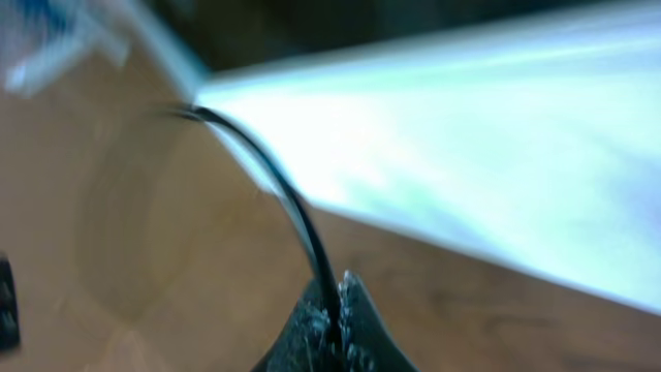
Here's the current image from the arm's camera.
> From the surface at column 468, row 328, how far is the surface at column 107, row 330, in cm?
92.9
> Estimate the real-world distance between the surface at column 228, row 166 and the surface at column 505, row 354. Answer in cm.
86.8
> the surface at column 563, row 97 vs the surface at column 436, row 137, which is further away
surface at column 436, row 137
